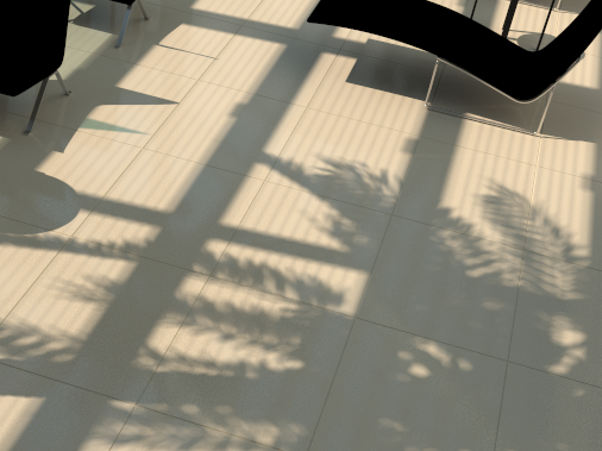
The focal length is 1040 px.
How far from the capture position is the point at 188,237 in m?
5.94

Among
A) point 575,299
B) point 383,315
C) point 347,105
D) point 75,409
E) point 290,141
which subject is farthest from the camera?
point 347,105

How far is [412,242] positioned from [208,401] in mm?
1975

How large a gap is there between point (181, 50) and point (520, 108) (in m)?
2.59

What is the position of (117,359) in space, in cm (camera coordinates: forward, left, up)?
(495, 89, -65)

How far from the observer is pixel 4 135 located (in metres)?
6.56

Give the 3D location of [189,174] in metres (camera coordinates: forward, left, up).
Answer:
(6.53, 0.70, 0.31)

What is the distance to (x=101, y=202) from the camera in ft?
20.0

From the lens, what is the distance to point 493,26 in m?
9.46

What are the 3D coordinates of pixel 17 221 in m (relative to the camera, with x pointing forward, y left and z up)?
(5.79, 1.60, 0.02)

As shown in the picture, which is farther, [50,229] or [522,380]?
[50,229]

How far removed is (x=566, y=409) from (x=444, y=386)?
617 millimetres

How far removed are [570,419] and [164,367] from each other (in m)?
2.02

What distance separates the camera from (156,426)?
15.1 feet

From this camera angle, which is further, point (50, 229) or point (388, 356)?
point (50, 229)

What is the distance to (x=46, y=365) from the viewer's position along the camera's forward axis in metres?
4.83

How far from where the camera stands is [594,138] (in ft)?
25.9

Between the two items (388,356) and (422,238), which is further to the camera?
(422,238)

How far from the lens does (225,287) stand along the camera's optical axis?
560 cm

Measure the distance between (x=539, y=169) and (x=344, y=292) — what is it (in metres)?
2.23

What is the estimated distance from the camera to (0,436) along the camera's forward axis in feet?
14.4

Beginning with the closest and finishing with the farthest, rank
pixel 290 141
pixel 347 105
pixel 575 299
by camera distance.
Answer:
pixel 575 299, pixel 290 141, pixel 347 105

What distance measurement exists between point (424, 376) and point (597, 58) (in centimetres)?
486
